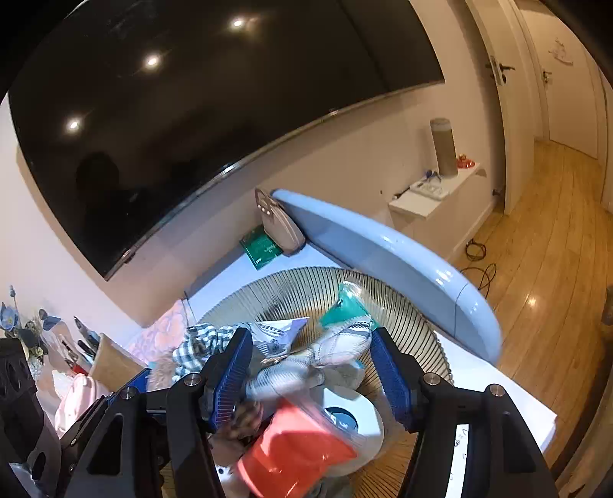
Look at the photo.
Input: Give me the depth of the surface at (395,355). A rough figure will do. Write numbers in words.
Output: nine centimetres
Input: In this picture, how far from the camera is the surface at (504,249)? A rough figure will do. Write numbers in words.
Output: one hundred one centimetres
Input: Camera-to-surface at (221,377) range? A rough figure will do. Write numbers in words.
Output: eight centimetres
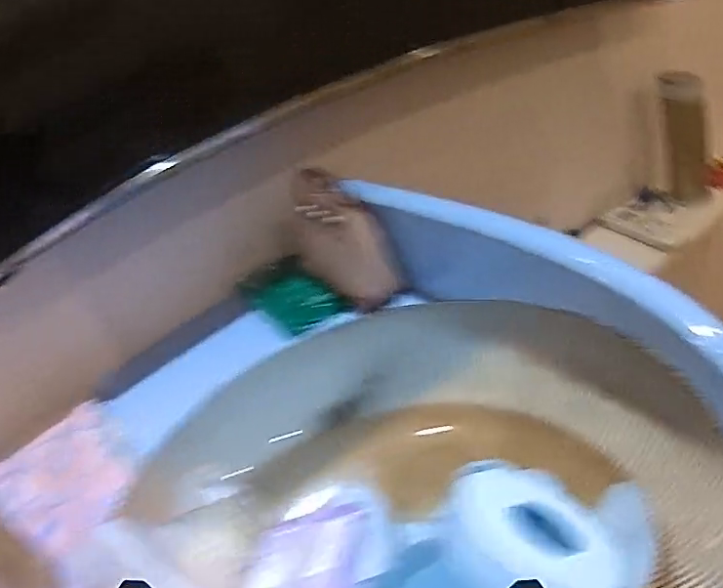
Input: Give me the depth of the surface at (150,353). A rough figure will do. Write numbers in words.
Output: fifty-four centimetres
Input: In this picture, how far from the camera is the surface at (280,260)? A rough figure will do. Write numbers in words.
Output: fifty-nine centimetres
Input: Camera-to-surface at (469,264) range? A rough figure will do. Write numbers in words.
Output: forty-one centimetres
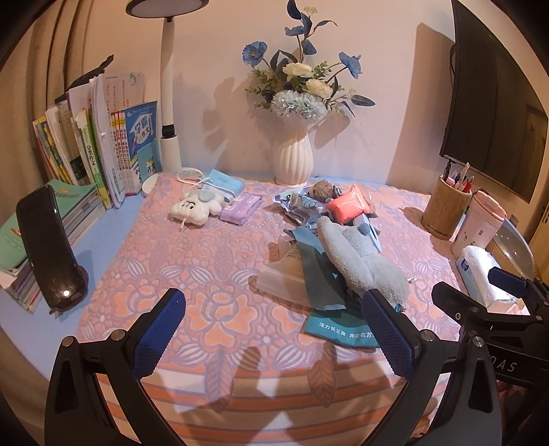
Input: Give me the depth of the surface at (365,220). A rough figure will do. Write numbers in words.
Output: thirty centimetres
Input: In this picture, how far from the camera is the surface at (447,260)? A rough figure will do. Write numbers in words.
Output: thirty centimetres
Input: Camera-to-surface at (185,92) range? A rough figure will do. Write numbers in words.
Output: forty-two centimetres
